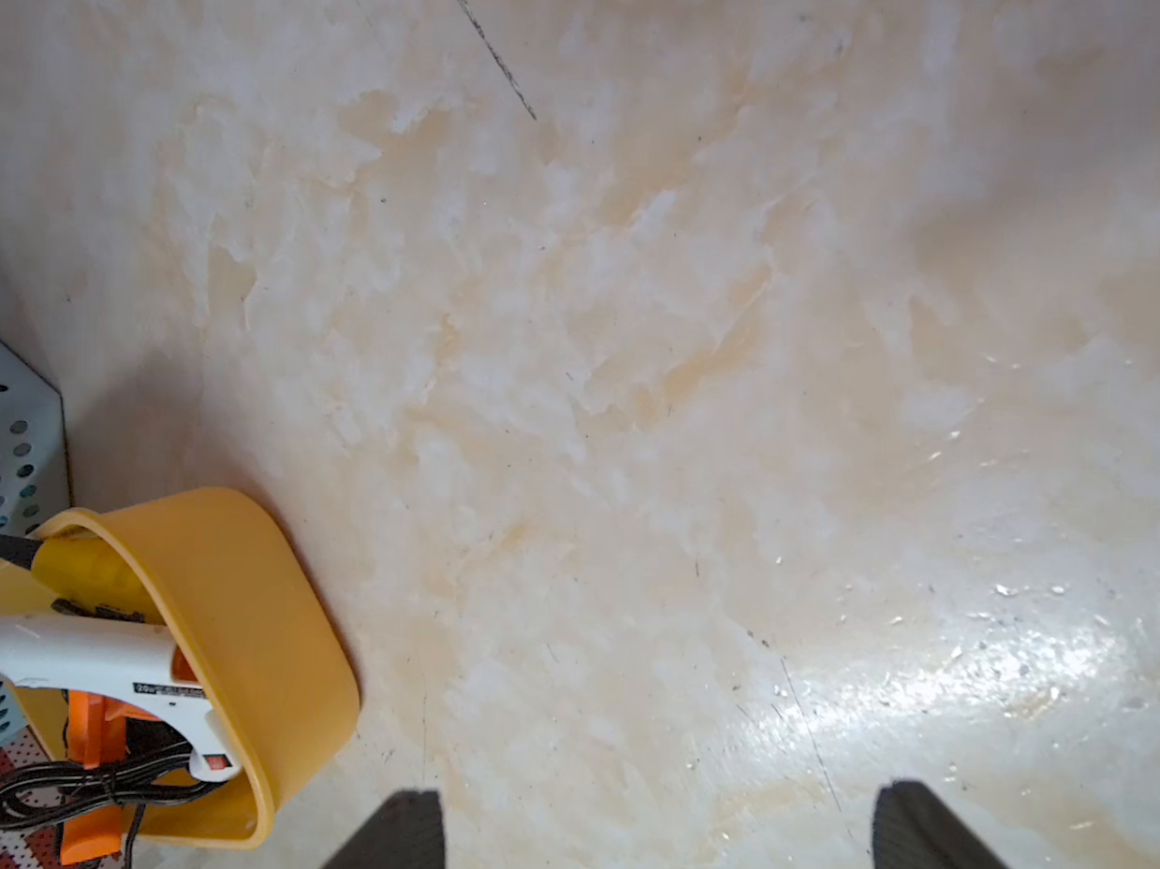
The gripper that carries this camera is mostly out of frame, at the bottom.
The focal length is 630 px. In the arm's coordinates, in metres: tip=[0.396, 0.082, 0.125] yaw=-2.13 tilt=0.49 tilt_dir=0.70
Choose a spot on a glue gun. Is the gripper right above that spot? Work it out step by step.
Glue gun: pixel (76, 655)
Where the gripper would land: (822, 545)
Error right in the picture: about -0.280 m
Error up in the picture: about -0.070 m
Picture right, in the arm's axes = (cos(yaw), sin(yaw)) = (cos(-2.13), sin(-2.13)) = (-0.531, -0.848)
Picture up, in the arm's axes = (-sin(yaw), cos(yaw)) = (0.848, -0.531)
Move = error right * picture right + error up * picture up = -0.280 * (-0.531, -0.848) + (-0.070) * (0.848, -0.531) = (0.089, 0.275) m
New position = tip + move = (0.396, 0.082) + (0.089, 0.275) = (0.485, 0.357) m
Distance to move = sqrt(0.089^2 + 0.275^2) = 0.289 m
Lined up (within 0.02 m)? 0.289 >= 0.02, so no
